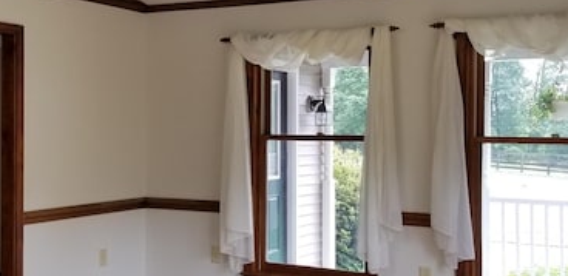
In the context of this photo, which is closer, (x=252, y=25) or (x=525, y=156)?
(x=525, y=156)

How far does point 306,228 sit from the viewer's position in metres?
4.88

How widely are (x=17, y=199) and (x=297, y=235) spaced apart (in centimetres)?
181

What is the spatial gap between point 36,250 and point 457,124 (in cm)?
263

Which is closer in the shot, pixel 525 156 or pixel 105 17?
pixel 525 156

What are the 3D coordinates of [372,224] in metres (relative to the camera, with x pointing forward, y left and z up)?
(4.29, -0.53, -0.52)

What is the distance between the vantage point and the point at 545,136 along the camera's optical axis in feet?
13.2

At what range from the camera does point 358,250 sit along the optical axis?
14.3 feet

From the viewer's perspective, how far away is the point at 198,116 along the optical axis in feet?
16.6

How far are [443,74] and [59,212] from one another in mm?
2517

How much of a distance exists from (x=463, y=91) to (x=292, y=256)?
1632 millimetres

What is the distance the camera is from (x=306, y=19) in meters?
4.66

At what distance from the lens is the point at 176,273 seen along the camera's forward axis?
5151mm

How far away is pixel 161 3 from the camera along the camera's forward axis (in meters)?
5.11

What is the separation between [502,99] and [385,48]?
2.45 feet

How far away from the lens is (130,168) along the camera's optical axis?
5134 mm

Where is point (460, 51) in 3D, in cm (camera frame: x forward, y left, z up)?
(414, -102, 50)

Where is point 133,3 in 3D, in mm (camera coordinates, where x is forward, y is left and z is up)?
(5075, 1071, 956)

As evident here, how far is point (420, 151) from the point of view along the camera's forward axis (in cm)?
428

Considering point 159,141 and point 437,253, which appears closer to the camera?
point 437,253

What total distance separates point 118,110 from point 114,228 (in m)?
0.83
